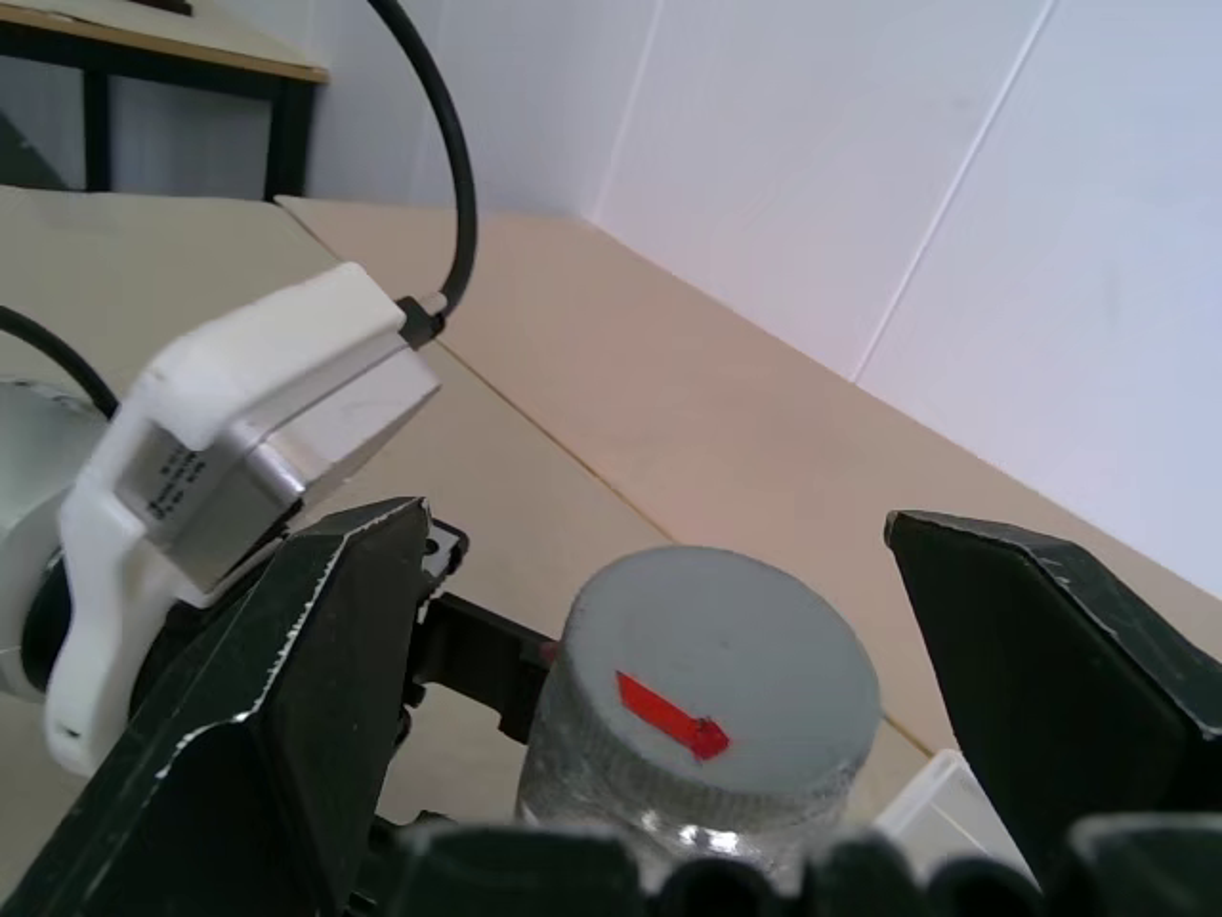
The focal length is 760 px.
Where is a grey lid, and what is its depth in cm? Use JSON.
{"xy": [718, 631], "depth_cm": 11.2}
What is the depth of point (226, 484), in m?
0.103
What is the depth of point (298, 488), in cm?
10.3
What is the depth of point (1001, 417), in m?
0.651
